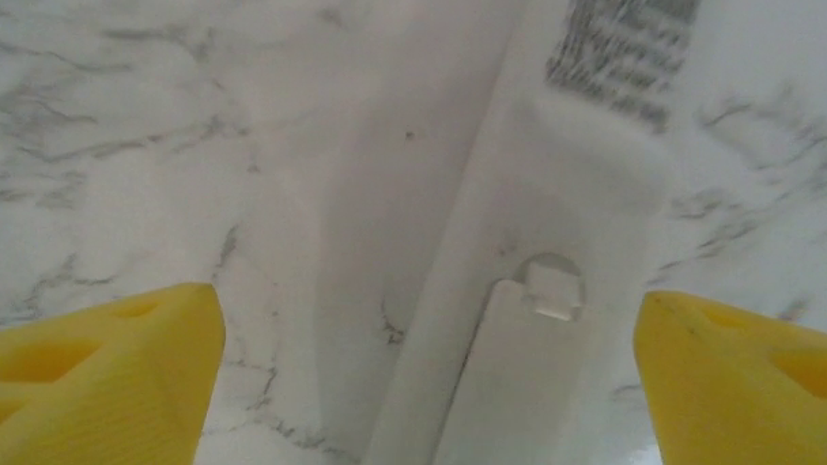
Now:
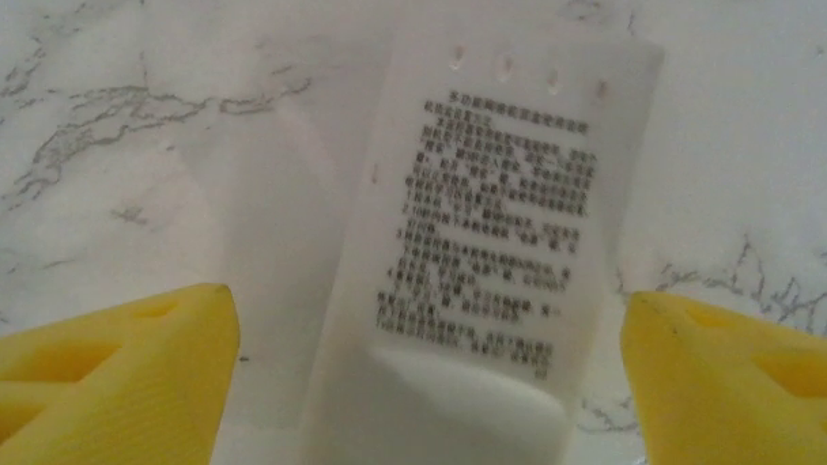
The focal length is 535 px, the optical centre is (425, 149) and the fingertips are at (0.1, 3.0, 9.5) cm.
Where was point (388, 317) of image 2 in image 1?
[555, 75]
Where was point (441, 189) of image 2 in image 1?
out of view
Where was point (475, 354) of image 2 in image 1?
[613, 108]
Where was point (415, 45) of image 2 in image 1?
out of view
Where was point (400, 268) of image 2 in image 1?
[566, 42]
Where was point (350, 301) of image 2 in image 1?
[525, 67]
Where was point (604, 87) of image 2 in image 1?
out of view
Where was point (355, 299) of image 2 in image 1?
[531, 62]
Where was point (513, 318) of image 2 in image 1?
[644, 86]
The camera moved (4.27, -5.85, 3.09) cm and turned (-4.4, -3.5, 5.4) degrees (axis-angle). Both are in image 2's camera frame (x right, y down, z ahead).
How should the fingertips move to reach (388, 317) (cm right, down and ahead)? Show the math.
In image 1: (555, 75)
Lens distortion: small
With the camera's turn undone = (555, 75) rotated by (4.4, 3.5, -5.4) degrees = (583, 17)
Disparity in y = 17 − 317 = -300 px
Pixels from centre = 17 − 149 = -132 px
Depth = (focal length × move down − pixels from centre × move ahead) ÷ disparity = (535 × (-5.85) − (-132) × 3.09) ÷ (-300) = (-3129.75 − (-407.88)) ÷ (-300) = -2721.87 ÷ (-300) = 9.1 cm
Right of the camera = (x − centre x) × depth ÷ focal length = (388 − 425) × 9.1 ÷ 535 = -0.6 cm
Down from the camera = (y − centre y) × depth ÷ focal length = (317 − 149) × 9.1 ÷ 535 = 2.9 cm
Offset = (right, down, depth) − fingertips = (-0.6, 2.9, 9.1) − (0.1, 3.0, 9.5) = (-0.7, -0.1, -0.4) cm
Between the fingers? yes
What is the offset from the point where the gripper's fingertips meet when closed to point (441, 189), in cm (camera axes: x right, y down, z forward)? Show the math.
In image 1: out of view, so can't triangulate
Depth by eye ≈ 9.1 cm
Right of the camera = (x − centre x) × depth ÷ focal length = (441 − 425) × 9.1 ÷ 535 = 0.3 cm
Down from the camera = (y − centre y) × depth ÷ focal length = (189 − 149) × 9.1 ÷ 535 = 0.7 cm
Offset = (right, down, depth) − fingertips = (0.3, 0.7, 9.1) − (0.1, 3.0, 9.5) = (0.2, -2.3, -0.4) cm
Between the fingers? no
